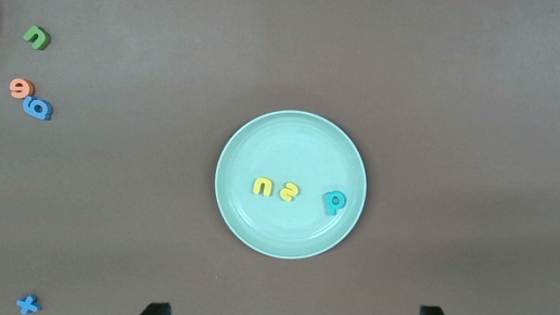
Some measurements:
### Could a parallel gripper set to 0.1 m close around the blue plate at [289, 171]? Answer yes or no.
no

